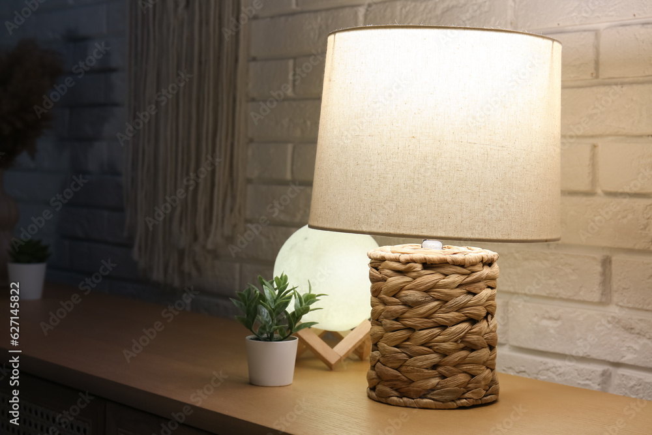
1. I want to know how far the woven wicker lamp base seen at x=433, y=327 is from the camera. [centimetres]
About 119.9 centimetres from the camera.
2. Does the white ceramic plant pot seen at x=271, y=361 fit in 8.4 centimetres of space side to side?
Yep.
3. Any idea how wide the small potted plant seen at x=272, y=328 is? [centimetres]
About 9.6 centimetres.
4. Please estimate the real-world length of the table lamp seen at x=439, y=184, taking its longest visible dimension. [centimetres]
Approximately 41.4 centimetres.
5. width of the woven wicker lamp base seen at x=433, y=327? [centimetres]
roughly 14.1 centimetres
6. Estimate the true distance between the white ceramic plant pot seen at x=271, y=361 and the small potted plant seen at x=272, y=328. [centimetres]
Somewhere around 4.0 centimetres.
